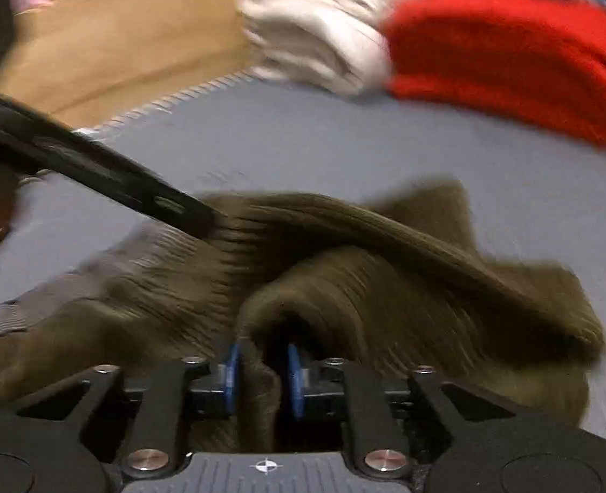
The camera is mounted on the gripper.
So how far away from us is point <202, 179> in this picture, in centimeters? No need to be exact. 69 cm
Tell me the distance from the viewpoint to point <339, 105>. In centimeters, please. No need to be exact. 93 cm
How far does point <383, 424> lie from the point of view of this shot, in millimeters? 70 mm
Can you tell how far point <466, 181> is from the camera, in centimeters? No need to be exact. 56 cm
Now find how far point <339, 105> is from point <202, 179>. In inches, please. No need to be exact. 17 in
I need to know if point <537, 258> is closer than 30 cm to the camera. no
